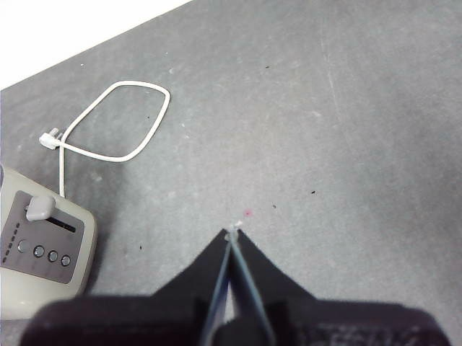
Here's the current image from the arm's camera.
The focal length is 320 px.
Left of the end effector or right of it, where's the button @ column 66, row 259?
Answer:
left
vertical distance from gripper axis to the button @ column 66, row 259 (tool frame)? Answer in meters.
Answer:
down by 0.172 metres
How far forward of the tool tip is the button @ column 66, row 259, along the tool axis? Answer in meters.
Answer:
0.218 metres
